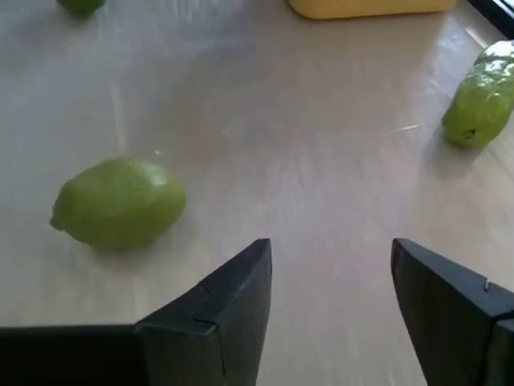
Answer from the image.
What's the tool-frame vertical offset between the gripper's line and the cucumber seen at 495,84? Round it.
up by 0.04 m
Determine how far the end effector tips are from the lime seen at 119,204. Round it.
0.11 m
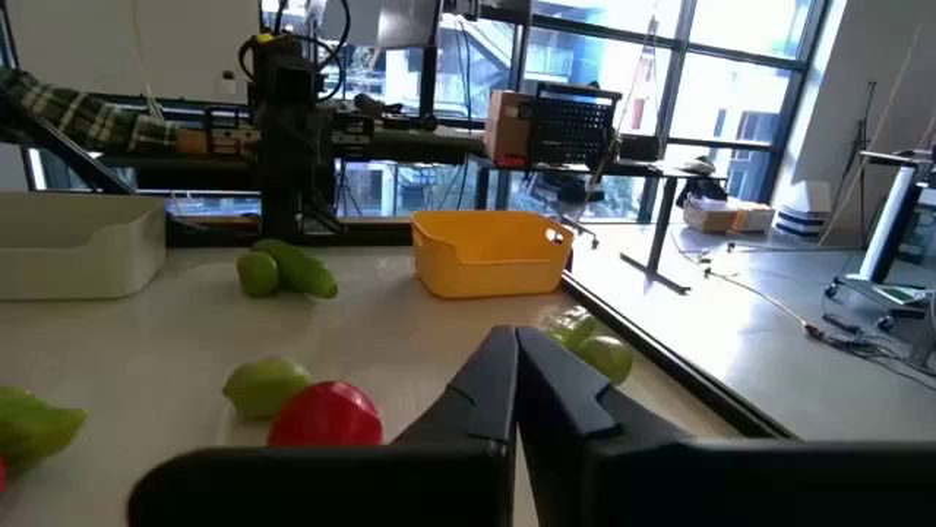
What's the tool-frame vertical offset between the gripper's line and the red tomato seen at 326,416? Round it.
down by 0.13 m
